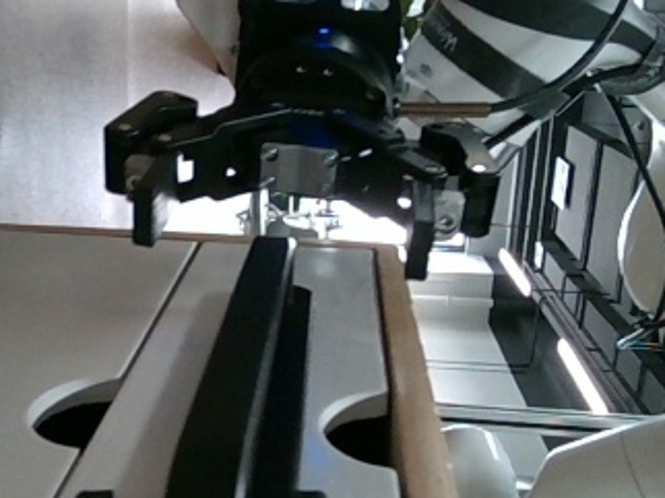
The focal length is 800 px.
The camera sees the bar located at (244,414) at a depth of 0.166 meters.
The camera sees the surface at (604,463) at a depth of 0.679 meters.
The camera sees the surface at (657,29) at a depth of 0.503 meters.
